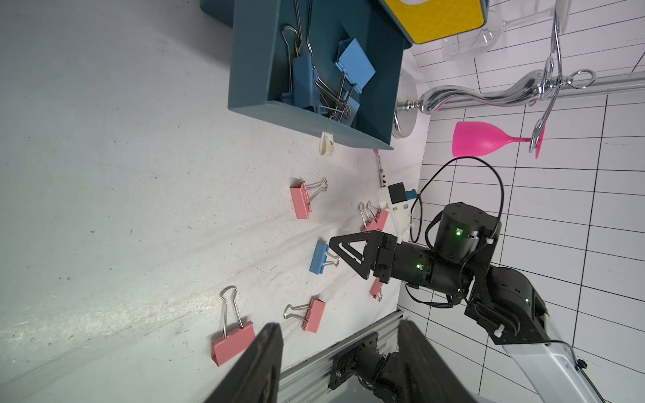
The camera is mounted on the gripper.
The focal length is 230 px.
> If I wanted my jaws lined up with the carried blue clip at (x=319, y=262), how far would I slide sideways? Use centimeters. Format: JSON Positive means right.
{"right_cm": -2.4}
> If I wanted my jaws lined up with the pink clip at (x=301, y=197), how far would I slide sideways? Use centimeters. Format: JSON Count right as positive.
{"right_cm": -4.8}
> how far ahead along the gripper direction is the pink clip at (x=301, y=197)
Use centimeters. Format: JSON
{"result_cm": 24.9}
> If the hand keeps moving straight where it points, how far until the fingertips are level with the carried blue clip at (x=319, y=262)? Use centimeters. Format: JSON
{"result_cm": 25.4}
